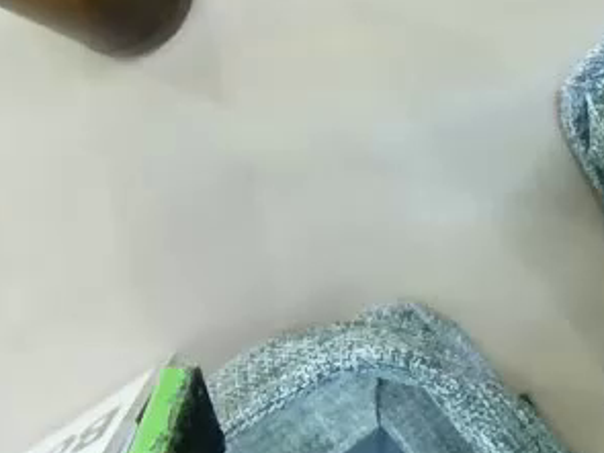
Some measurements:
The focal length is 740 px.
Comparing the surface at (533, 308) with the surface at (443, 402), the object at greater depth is the surface at (533, 308).
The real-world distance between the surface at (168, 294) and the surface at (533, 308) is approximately 12.8 cm.
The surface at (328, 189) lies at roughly 25.4 cm from the camera.
